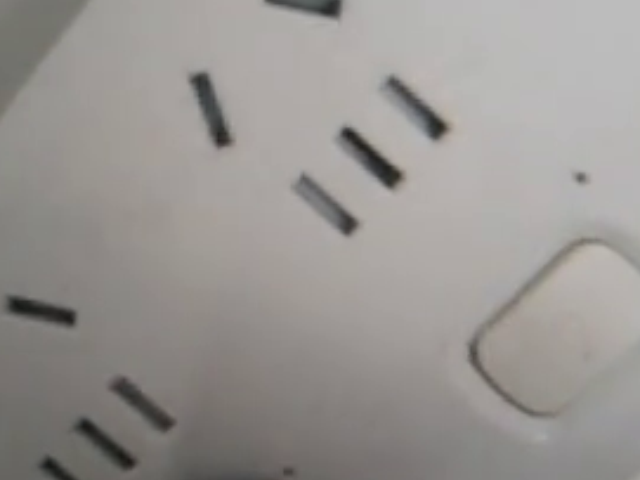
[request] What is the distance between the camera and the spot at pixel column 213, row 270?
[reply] About 11.4 centimeters.
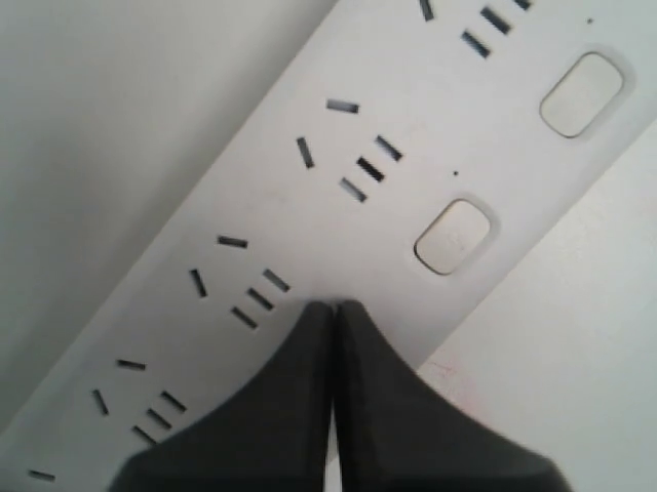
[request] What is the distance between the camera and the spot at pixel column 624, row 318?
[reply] About 12.8 centimeters.
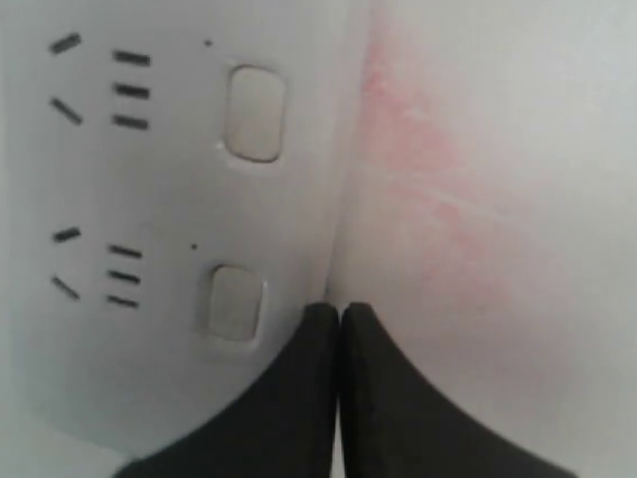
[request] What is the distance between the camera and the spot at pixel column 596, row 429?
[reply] About 14.7 centimeters.
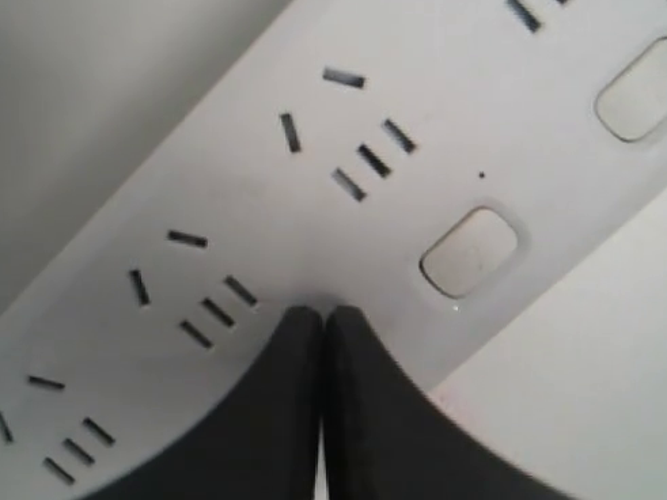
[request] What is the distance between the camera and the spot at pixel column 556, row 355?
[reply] About 15.9 centimeters.
